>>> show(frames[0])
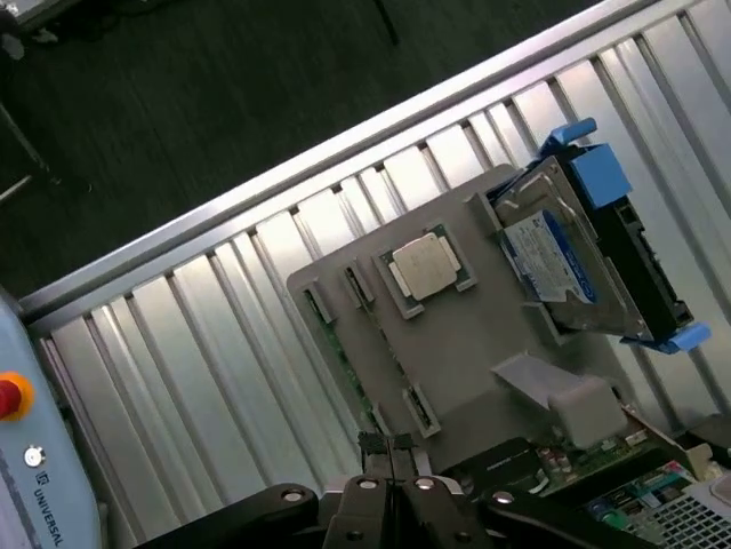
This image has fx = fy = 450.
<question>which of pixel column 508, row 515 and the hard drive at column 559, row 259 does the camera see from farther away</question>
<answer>The hard drive at column 559, row 259.</answer>
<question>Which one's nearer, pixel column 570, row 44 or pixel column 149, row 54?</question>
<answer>Pixel column 570, row 44.</answer>
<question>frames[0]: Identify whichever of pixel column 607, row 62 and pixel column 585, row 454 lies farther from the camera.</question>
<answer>Pixel column 607, row 62.</answer>
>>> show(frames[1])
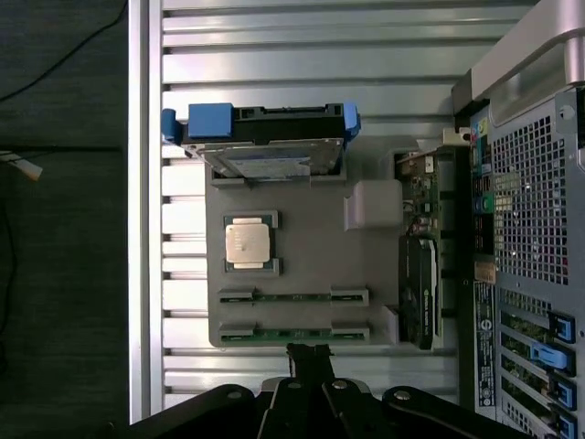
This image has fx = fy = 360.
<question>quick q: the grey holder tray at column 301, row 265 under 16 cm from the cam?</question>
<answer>No.</answer>
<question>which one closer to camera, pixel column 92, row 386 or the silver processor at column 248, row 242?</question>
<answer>The silver processor at column 248, row 242.</answer>
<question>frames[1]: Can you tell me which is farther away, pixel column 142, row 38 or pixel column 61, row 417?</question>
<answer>Pixel column 61, row 417.</answer>
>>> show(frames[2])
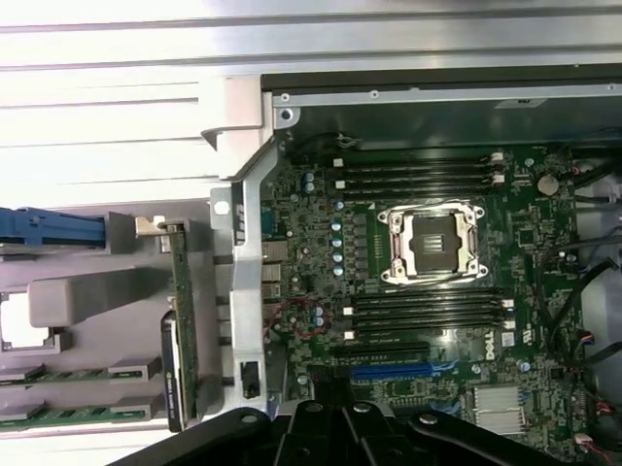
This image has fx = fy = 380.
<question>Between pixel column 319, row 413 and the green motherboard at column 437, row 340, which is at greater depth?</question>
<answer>The green motherboard at column 437, row 340.</answer>
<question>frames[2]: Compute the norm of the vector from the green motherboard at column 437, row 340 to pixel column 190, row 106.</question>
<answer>33.2 cm.</answer>
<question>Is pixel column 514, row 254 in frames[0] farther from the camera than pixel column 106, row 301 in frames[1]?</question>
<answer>No.</answer>
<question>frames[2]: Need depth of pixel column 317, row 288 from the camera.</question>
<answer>35.8 cm.</answer>
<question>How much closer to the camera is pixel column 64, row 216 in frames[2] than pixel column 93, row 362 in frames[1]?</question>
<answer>96.5 cm.</answer>
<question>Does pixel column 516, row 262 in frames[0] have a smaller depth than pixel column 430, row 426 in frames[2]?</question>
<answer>No.</answer>
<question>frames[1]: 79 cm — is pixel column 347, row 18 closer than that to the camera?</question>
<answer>Yes.</answer>
